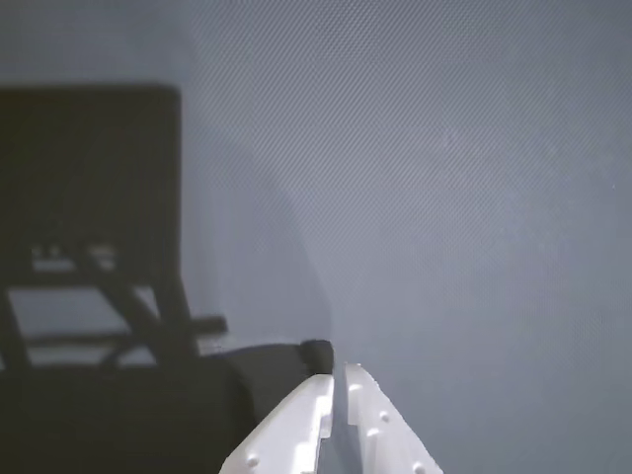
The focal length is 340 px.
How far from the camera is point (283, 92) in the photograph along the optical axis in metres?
0.117

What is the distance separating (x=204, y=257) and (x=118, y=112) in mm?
56

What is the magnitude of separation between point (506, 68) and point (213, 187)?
10.9 centimetres

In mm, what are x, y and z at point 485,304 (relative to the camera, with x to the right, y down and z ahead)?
(72, 16, 125)

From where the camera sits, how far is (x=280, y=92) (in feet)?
0.382

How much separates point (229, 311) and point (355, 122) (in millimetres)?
79

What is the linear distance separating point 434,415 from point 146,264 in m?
0.119

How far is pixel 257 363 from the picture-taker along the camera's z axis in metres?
0.125

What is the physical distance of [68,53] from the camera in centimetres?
11.2

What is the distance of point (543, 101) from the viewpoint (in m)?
0.120

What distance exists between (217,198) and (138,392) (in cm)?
7.6

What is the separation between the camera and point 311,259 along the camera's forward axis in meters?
0.122

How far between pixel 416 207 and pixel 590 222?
0.209 ft

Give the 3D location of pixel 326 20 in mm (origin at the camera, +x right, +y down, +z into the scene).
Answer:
(13, -80, 115)

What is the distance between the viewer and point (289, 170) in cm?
11.9

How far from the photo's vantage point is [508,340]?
12.6 centimetres

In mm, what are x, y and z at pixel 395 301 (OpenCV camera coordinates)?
(39, 15, 124)

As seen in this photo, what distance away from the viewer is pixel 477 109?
4.69 inches
